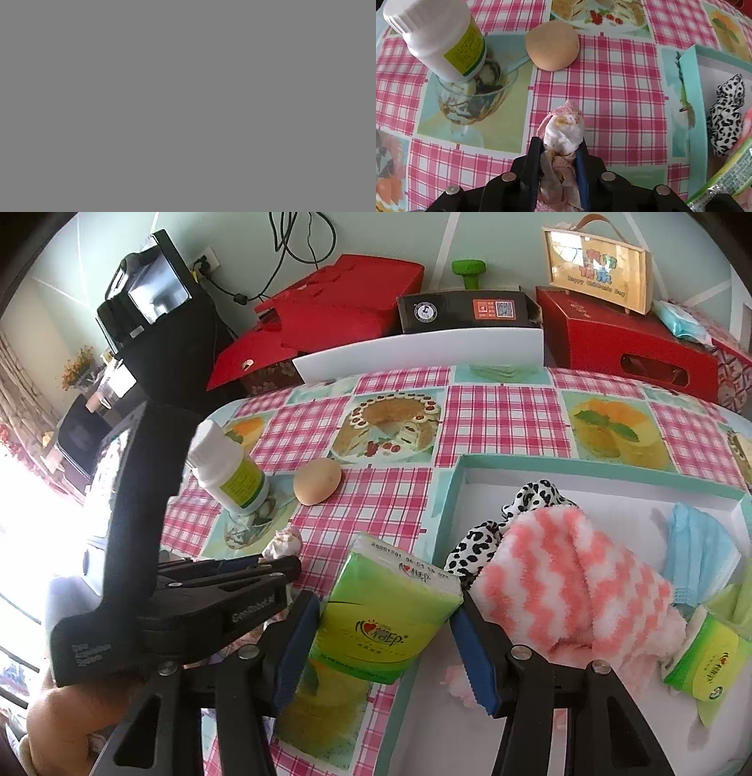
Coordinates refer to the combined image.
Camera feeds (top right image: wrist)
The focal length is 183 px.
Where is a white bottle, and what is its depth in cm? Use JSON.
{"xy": [437, 25], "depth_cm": 9.2}
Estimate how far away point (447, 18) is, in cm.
9.7
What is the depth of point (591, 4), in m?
0.191
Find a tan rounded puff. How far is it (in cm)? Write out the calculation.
Pixel: (552, 46)
Opposite edges: (530, 59), (576, 32)
Size in the image = √((576 - 530)² + (59 - 32)²) = 53 px
Physical size ≈ 4.9 cm
Distance from the camera = focal length · physical size / size in the image = 183 · 4.9 / 53 = 16.9 cm
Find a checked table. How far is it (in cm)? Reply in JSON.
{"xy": [615, 84], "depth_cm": 15.8}
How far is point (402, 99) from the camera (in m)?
0.153
